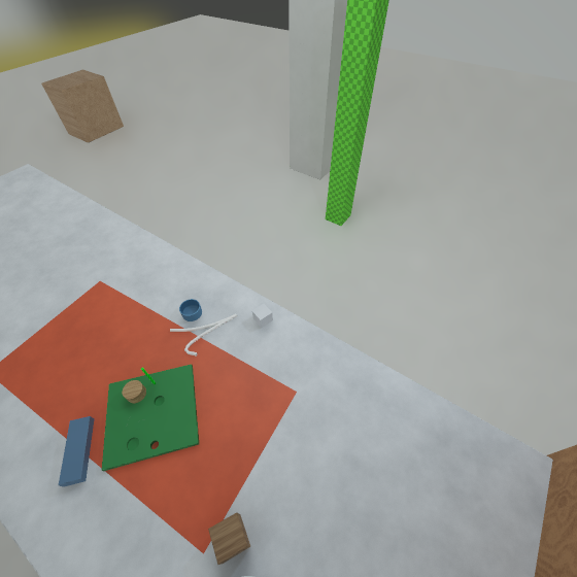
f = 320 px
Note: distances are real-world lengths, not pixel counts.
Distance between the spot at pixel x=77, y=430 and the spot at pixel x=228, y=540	29 cm
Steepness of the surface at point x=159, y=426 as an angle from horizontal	0°
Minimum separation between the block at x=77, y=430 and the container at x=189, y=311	22 cm
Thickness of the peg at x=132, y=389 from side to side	3 cm
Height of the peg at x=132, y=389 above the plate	2 cm
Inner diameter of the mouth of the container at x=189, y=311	4 cm
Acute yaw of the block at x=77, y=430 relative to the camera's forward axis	13°
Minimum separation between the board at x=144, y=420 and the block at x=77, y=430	2 cm
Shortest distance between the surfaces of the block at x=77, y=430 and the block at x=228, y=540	21 cm
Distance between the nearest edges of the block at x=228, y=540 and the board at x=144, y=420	11 cm
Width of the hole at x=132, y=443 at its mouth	2 cm
